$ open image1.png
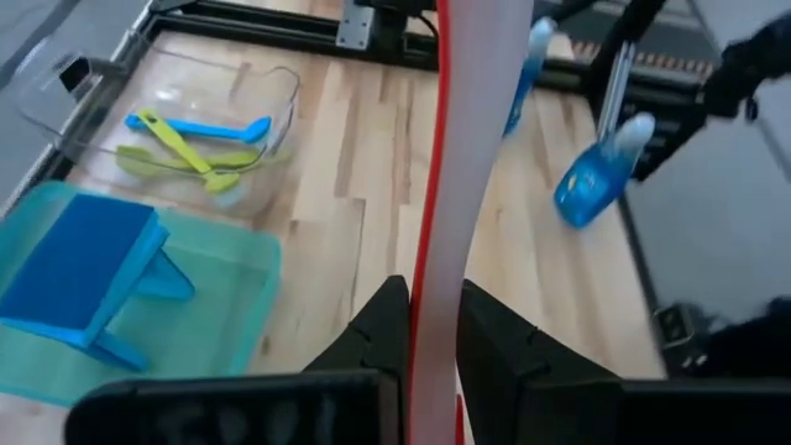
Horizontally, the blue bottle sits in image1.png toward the right.
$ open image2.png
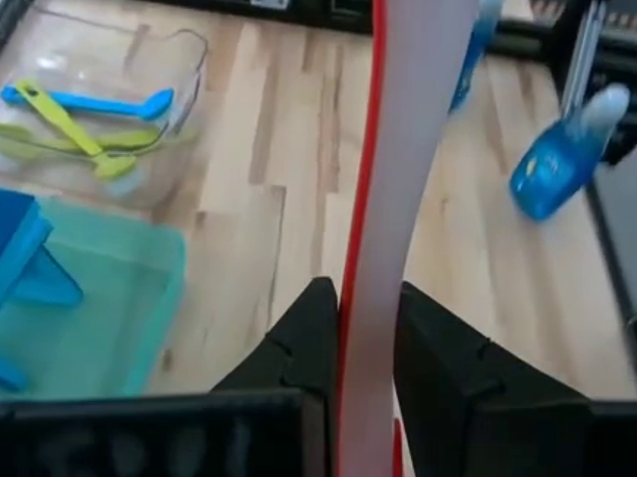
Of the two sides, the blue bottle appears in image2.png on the right.
